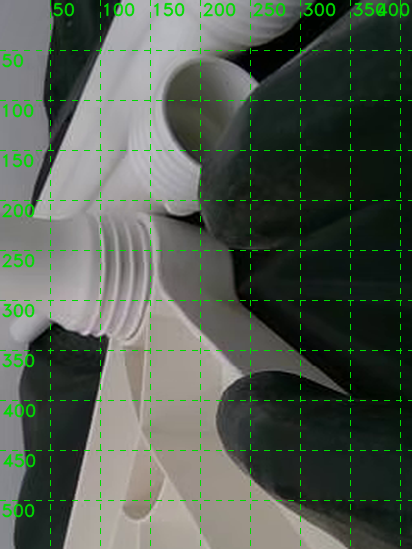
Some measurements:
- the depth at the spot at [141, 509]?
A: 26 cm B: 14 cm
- A
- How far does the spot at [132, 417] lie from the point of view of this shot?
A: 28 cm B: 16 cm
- A
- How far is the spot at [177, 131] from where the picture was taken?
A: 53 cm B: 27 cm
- B
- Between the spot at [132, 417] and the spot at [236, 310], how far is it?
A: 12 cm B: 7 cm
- B
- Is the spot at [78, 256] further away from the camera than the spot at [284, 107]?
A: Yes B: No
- A
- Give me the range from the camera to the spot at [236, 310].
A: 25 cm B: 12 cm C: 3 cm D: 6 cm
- A
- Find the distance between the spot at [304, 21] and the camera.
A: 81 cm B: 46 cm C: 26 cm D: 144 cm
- C
